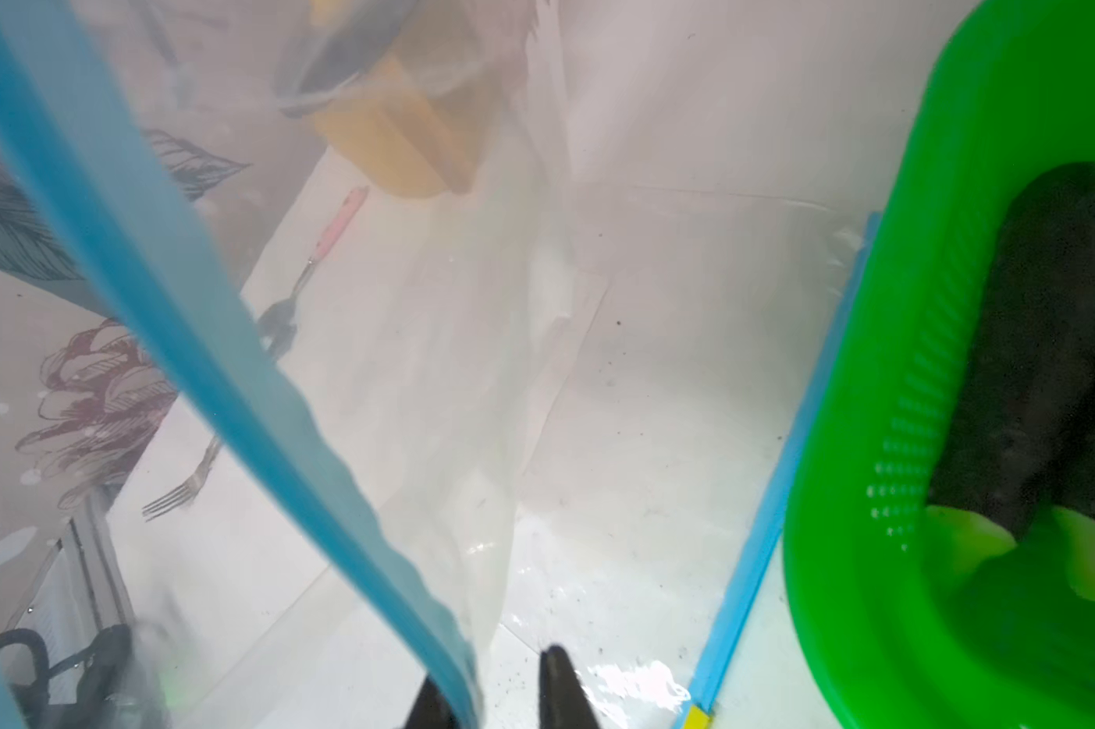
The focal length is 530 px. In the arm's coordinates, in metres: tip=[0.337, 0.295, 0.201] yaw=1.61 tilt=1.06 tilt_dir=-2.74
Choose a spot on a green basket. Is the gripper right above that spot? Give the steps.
Green basket: at (1014, 689)
Where the gripper would land: (721, 677)
Error right in the picture: about 0.098 m
Error up in the picture: about -0.002 m
Picture right, in the arm's axes = (cos(yaw), sin(yaw)) = (cos(1.61), sin(1.61)) = (-0.039, 0.999)
Picture up, in the arm's axes = (-sin(yaw), cos(yaw)) = (-0.999, -0.039)
Move = error right * picture right + error up * picture up = 0.098 * (-0.039, 0.999) + (-0.002) * (-0.999, -0.039) = (-0.002, 0.098) m
Target = tip + move = (0.337, 0.295) + (-0.002, 0.098) = (0.335, 0.393) m
Length of the move = sqrt((-0.002)^2 + 0.098^2) = 0.098 m
Lined up (within 0.02 m)? 0.098 >= 0.02, so no
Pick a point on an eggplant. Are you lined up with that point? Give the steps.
Eggplant: at (1071, 235)
Where the gripper would land: (721, 677)
Error right in the picture: about 0.154 m
Error up in the picture: about 0.133 m
Picture right, in the arm's axes = (cos(yaw), sin(yaw)) = (cos(1.61), sin(1.61)) = (-0.039, 0.999)
Picture up, in the arm's axes = (-sin(yaw), cos(yaw)) = (-0.999, -0.039)
Move = error right * picture right + error up * picture up = 0.154 * (-0.039, 0.999) + 0.133 * (-0.999, -0.039) = (-0.139, 0.149) m
Target = tip + move = (0.337, 0.295) + (-0.139, 0.149) = (0.198, 0.444) m
Length of the move = sqrt((-0.139)^2 + 0.149^2) = 0.204 m
Lined up (within 0.02 m)? 0.204 >= 0.02, so no
